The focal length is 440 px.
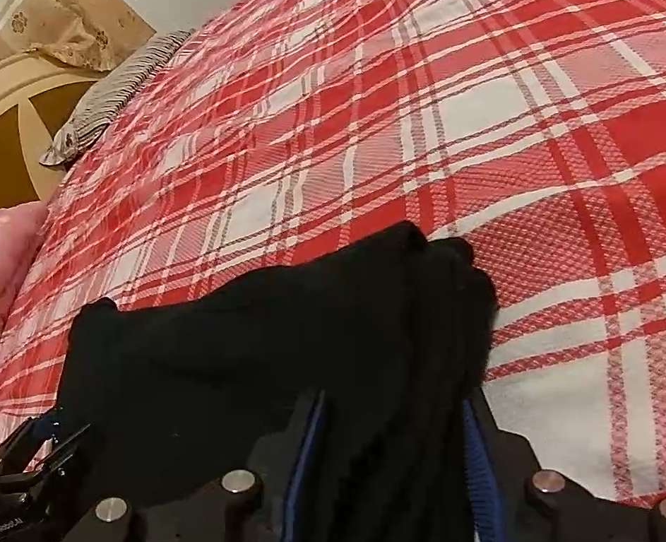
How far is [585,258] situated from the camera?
0.365 ft

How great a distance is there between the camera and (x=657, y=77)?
0.13m

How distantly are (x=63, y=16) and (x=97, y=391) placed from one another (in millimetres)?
1796

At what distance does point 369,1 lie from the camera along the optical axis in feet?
1.41

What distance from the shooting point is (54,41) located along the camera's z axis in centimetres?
123.8

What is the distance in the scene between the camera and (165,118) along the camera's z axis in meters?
0.63

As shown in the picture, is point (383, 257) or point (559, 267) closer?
point (559, 267)

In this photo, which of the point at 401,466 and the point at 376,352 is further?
the point at 376,352

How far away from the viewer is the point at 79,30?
51.64 inches

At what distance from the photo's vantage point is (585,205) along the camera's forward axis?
121mm

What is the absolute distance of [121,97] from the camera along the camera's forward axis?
115.0cm

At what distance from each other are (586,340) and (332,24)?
1.573 feet

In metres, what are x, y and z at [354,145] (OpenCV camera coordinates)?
(0.012, -0.077, 0.260)

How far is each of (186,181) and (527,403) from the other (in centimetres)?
37.5

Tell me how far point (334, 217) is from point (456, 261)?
10.7 cm

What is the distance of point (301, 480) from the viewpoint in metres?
0.08

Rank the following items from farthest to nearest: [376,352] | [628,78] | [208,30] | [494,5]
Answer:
[208,30]
[494,5]
[628,78]
[376,352]

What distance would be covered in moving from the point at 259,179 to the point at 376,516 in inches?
10.41

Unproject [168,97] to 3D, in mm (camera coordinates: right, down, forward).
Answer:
(-329, -336, 758)

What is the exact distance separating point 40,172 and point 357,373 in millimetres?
1481

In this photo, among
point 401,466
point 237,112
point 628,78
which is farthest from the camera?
point 237,112

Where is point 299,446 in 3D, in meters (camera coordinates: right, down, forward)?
(-0.008, 0.039, 0.091)

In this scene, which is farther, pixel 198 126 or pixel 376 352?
pixel 198 126
